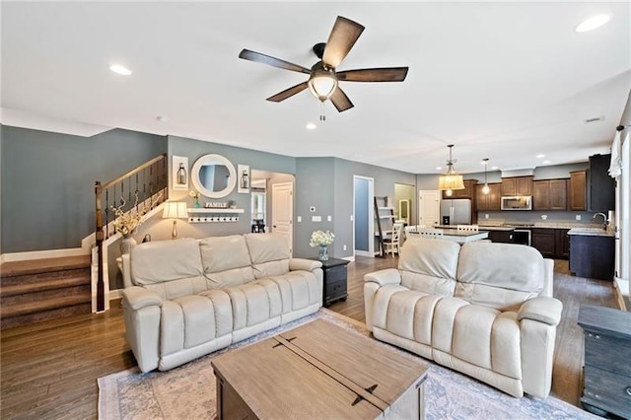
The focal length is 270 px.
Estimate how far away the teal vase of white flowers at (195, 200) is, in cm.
507.4
